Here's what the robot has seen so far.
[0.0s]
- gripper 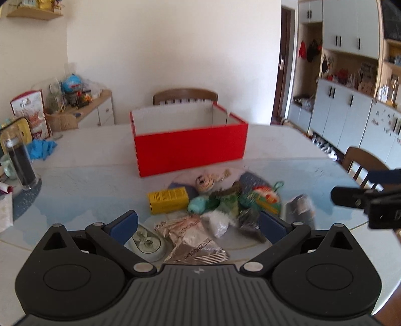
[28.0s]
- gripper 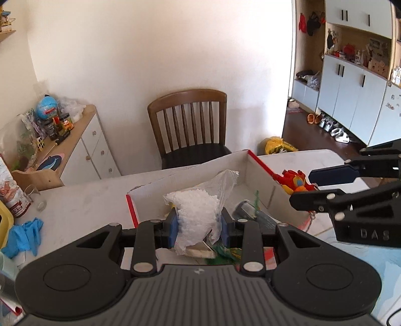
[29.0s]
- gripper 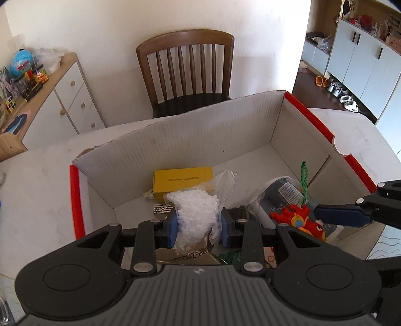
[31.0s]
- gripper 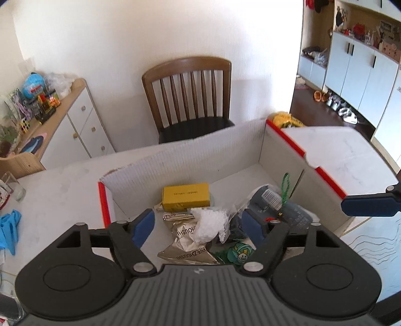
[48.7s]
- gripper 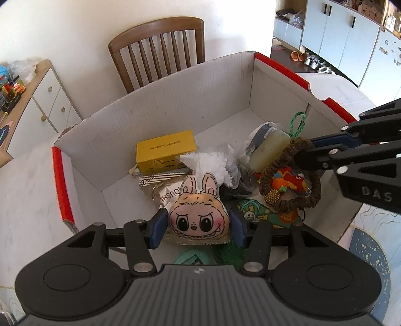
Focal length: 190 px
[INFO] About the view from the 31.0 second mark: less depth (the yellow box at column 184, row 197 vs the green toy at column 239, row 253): The green toy.
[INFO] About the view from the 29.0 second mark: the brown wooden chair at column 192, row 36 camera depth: 70.9 centimeters.
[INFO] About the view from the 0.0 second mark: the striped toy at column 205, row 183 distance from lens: 38.1 centimeters.
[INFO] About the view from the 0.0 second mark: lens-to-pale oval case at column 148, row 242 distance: 27.3 centimeters.
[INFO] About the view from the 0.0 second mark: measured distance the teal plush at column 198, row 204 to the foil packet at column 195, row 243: 10.0 centimeters.
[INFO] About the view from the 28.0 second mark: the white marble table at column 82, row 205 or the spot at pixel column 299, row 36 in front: The white marble table at column 82, row 205.
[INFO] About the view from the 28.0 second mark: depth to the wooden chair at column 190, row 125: 113.5 centimeters.
